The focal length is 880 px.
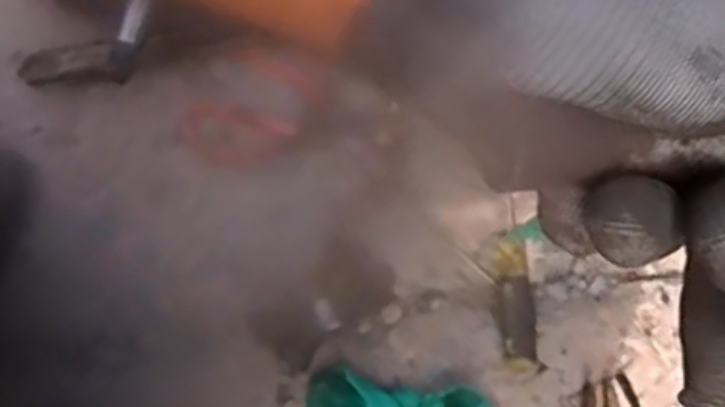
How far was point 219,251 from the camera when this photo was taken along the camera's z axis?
72.9cm

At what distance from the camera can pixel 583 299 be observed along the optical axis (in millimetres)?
716

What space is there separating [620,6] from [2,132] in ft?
2.189

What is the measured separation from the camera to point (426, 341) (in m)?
0.700

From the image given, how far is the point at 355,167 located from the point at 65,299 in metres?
0.255

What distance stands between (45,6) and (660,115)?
2.315ft

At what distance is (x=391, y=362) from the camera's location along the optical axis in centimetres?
69.1

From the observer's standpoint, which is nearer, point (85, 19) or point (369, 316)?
point (369, 316)

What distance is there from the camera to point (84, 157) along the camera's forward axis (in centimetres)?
74.4

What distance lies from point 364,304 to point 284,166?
0.139 m

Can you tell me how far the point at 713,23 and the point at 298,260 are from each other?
0.568 metres

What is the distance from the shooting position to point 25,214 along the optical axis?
72.8 cm

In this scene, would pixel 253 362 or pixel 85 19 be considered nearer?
pixel 253 362

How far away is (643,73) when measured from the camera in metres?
0.170

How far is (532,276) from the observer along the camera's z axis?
0.713 m

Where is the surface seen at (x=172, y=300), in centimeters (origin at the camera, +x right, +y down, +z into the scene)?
(-15.2, 7.8, 71.5)

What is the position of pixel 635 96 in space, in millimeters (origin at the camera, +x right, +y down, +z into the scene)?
(55, -21, 174)

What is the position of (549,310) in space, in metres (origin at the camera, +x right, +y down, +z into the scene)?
(0.152, 0.087, 0.711)

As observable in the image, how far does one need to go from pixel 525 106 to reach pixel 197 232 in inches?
22.62

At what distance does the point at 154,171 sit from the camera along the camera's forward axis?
74.7 cm
